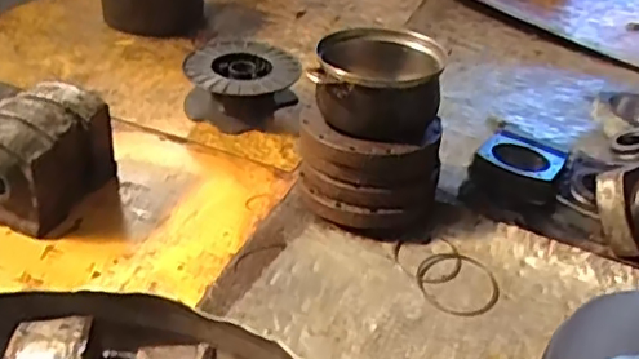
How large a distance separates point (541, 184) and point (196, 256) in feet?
2.175

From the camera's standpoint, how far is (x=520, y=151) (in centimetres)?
147.6

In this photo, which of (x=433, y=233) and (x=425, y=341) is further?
(x=433, y=233)

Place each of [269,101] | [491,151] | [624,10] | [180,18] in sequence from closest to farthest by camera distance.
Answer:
1. [491,151]
2. [269,101]
3. [180,18]
4. [624,10]

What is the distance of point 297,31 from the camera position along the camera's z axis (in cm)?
210.9

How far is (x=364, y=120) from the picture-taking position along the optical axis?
4.220ft

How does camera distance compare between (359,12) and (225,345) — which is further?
(359,12)

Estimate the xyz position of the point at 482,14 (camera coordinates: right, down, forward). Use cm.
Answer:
(48.3, -48.9, 211.5)

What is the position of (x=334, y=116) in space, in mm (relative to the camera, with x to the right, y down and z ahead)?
(28, -111, 1281)

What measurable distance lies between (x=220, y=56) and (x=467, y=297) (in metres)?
0.808

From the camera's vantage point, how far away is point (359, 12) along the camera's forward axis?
2.175 meters

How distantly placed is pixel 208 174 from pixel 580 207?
0.736 meters

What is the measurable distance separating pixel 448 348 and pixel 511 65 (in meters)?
1.083

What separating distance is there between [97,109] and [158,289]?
361 mm

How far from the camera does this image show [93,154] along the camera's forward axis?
55.40 inches

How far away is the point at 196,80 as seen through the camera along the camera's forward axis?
161.3 centimetres

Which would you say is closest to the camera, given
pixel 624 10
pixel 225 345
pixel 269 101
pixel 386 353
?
pixel 225 345

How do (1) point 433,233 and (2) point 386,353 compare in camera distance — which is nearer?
(2) point 386,353

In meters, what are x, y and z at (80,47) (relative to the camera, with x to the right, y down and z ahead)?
(-0.626, -0.348, 1.939)

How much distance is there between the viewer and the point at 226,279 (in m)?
1.222

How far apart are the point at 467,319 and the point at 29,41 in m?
1.417

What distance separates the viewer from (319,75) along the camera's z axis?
4.033 feet

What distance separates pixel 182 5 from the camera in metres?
2.102
